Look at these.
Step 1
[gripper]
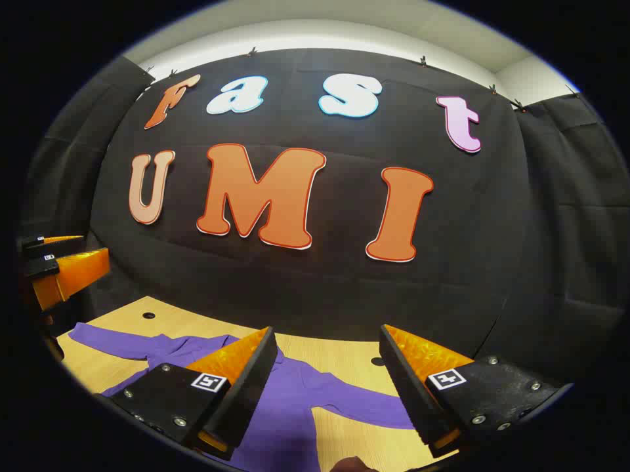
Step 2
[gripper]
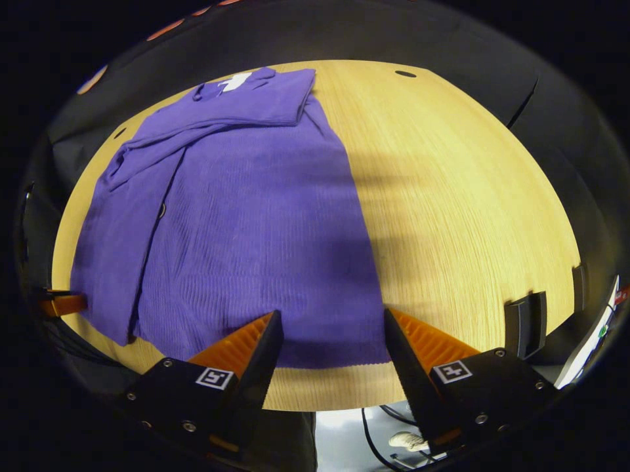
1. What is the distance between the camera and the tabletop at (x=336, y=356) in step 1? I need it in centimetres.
53.7
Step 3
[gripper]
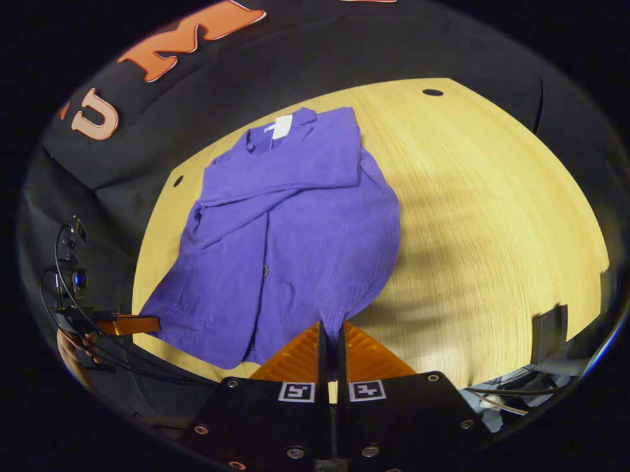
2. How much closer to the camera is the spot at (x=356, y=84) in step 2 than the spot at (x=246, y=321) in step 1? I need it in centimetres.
37.2
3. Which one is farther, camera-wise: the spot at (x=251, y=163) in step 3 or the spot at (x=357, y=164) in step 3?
spot at (x=251, y=163) in step 3
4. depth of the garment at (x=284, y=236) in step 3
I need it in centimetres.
27.6
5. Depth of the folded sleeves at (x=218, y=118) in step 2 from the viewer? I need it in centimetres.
20.1
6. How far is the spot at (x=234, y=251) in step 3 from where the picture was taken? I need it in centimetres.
29.2
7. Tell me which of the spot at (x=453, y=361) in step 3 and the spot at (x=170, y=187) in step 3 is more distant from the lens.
spot at (x=170, y=187) in step 3
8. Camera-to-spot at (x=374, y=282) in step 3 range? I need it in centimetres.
19.3
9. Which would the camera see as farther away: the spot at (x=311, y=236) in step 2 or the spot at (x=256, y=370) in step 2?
spot at (x=311, y=236) in step 2
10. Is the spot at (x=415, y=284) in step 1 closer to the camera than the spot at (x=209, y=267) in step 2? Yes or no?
No.
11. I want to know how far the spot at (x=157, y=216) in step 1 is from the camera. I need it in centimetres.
55.8
